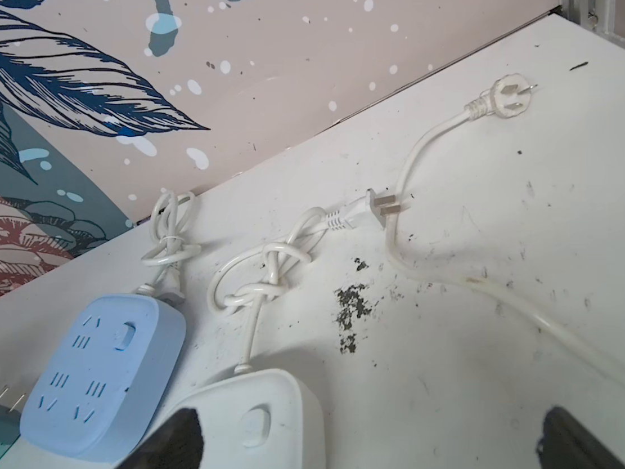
**Camera distance of the white socket cube near [264, 439]?**
200mm

**Which one is less deep in the scene, point [580, 403] or point [318, 330]?**
point [580, 403]

**Quick one: depth of point [219, 61]?**
398mm

**the depth at point [426, 451]?**
187mm

**What distance is point [46, 338] from the camera at?**
412mm

